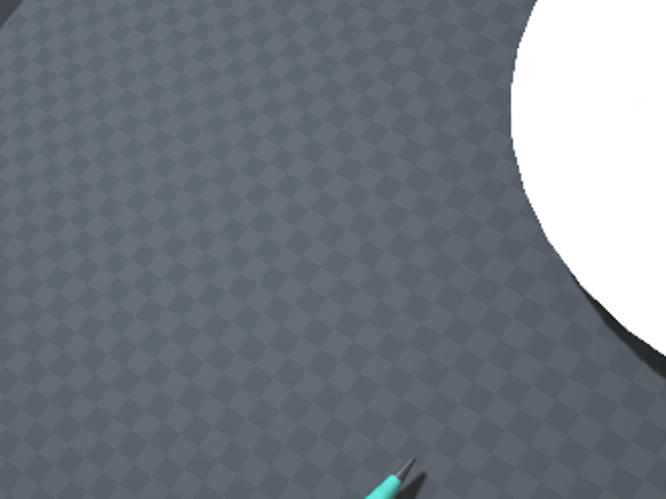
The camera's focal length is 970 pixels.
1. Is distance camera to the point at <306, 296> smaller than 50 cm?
Yes.
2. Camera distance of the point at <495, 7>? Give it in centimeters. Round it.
40 cm.
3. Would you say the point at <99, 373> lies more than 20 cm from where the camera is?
Yes.
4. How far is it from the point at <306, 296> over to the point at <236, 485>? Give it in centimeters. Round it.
7 cm.
